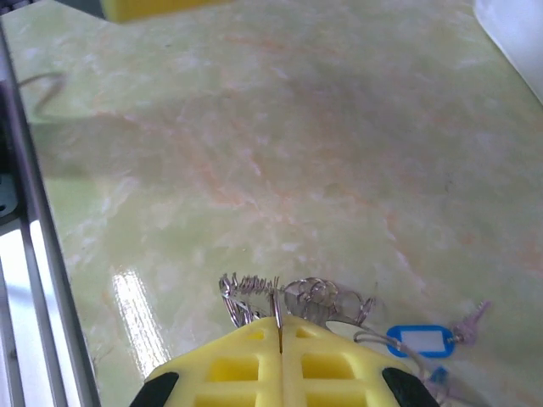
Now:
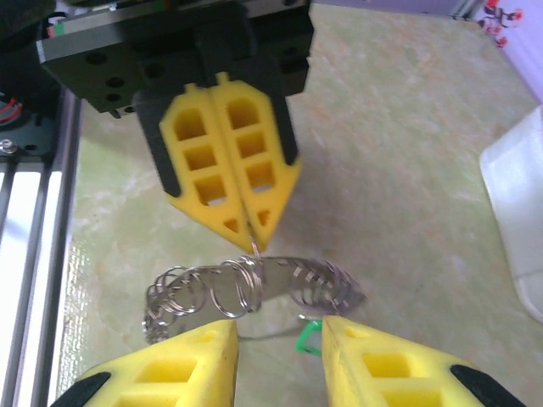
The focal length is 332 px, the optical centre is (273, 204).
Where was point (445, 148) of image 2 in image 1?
[427, 19]
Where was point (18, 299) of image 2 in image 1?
[44, 355]
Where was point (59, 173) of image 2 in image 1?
[37, 221]
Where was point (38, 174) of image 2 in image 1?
[18, 230]
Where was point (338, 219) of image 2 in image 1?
[331, 148]
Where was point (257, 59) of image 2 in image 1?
moved
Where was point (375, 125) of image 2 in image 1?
[337, 29]
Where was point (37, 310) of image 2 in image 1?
[65, 359]
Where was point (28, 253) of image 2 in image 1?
[37, 309]
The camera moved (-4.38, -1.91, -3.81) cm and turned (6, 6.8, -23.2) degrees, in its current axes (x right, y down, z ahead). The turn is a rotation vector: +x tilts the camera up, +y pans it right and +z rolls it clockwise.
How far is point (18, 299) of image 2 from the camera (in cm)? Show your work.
Same point in image 1: (44, 355)
Lens distortion: small
Corrected for the turn = (44, 355) rotated by (-6, -6.8, 23.2) degrees = (-88, 288)
Parallax in x = -88 - 18 = -106 px
Pixels from centre = -88 - 273 = -361 px
Depth = (focal length · move right - pixels from centre · move ahead) / parallax = (332 · (-4.38) - (-361) · (-3.81)) / (-106) = (-1454.16 - 1375.41) / (-106) = -2829.57 / (-106) = 26.7 cm
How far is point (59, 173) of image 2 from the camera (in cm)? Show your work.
Same point in image 1: (37, 221)
Lens distortion: small
Corrected for the turn = (37, 221) rotated by (-6, -6.8, 23.2) degrees = (-19, 146)
Parallax in x = -19 - 59 = -78 px
Pixels from centre = -19 - 273 = -292 px
Depth = (focal length · move right - pixels from centre · move ahead) / parallax = (332 · (-4.38) - (-292) · (-3.81)) / (-78) = (-1454.16 - 1112.52) / (-78) = -2566.68 / (-78) = 32.9 cm
